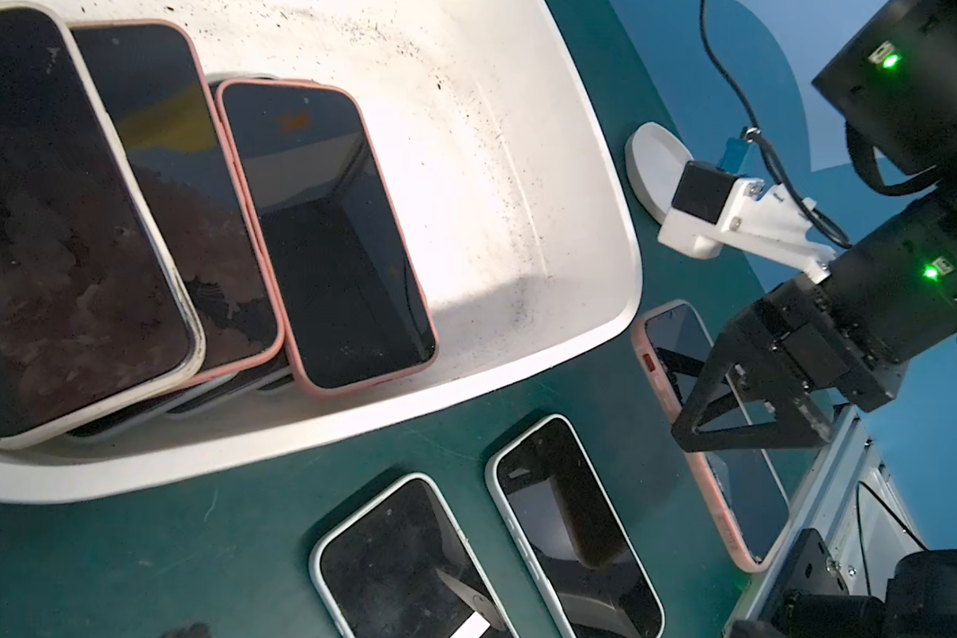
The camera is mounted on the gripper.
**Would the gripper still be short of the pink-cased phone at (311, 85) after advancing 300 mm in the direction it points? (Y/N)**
N

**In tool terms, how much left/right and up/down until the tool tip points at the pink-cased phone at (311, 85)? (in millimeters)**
Shift 82 mm to the left and 70 mm up.

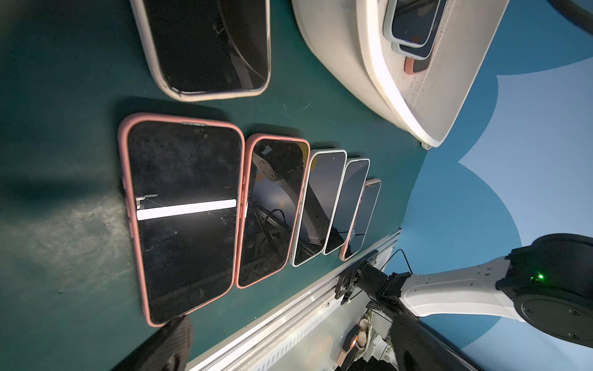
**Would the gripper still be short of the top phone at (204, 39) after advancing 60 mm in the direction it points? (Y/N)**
Y

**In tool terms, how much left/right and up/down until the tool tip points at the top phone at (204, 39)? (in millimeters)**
Shift 49 mm to the left and 111 mm up.

